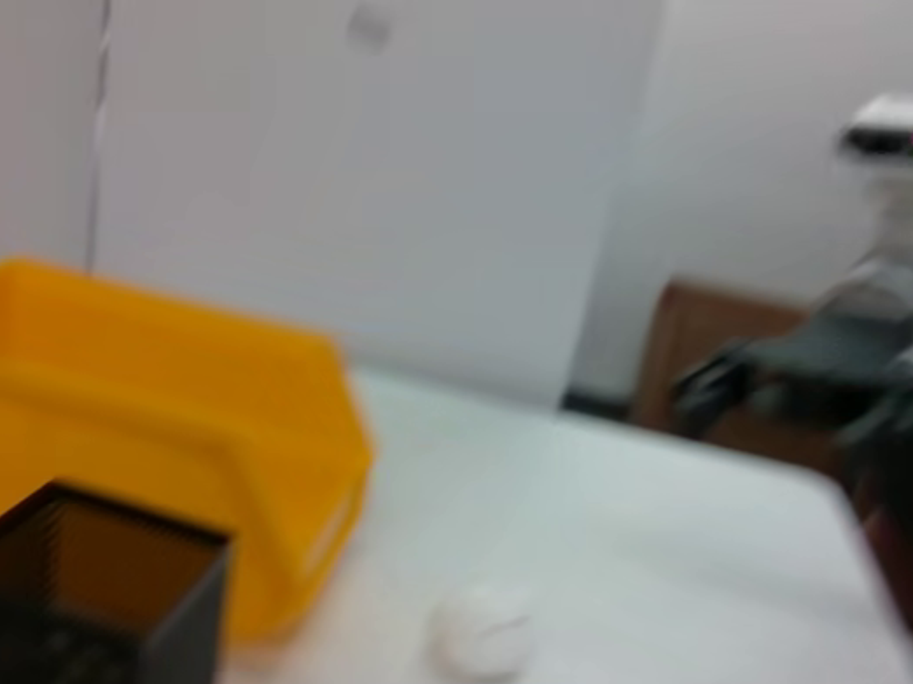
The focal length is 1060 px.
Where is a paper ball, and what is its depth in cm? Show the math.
Pixel: (481, 635)
Edge pixels: (481, 586), (481, 681)
Span in pixels = 681 - 586 = 95 px
Physical span ~ 4.2 cm
Distance = focal length * physical span / span in pixels = 1060 * 4.2 / 95 = 46.9 cm
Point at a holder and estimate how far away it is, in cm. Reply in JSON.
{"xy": [83, 681], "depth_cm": 31.6}
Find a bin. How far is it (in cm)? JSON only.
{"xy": [98, 420], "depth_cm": 43.9}
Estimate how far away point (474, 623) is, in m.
0.484
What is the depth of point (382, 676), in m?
0.485
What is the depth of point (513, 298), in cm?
82.7
